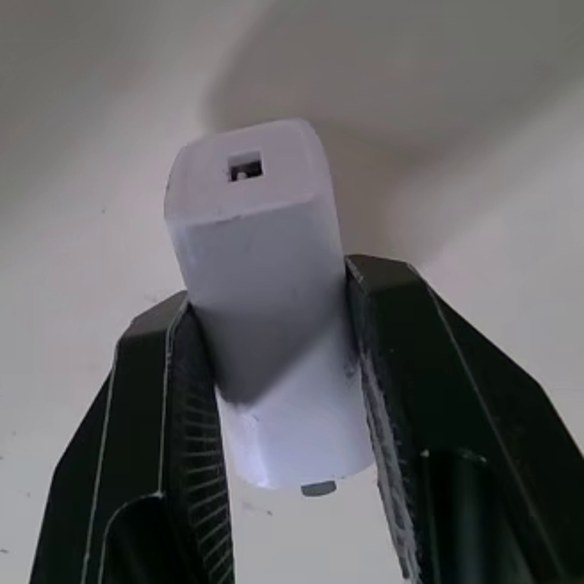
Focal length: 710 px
Q: How far from the camera would you say the white charger is (centimetres)? Digits only.
A: 8.6
Q: How long is the white charger physically (centimetres)? Digits only.
A: 5.2
Q: how wide would u say the white charger is
(Unit: centimetres) Digits only.
A: 1.9
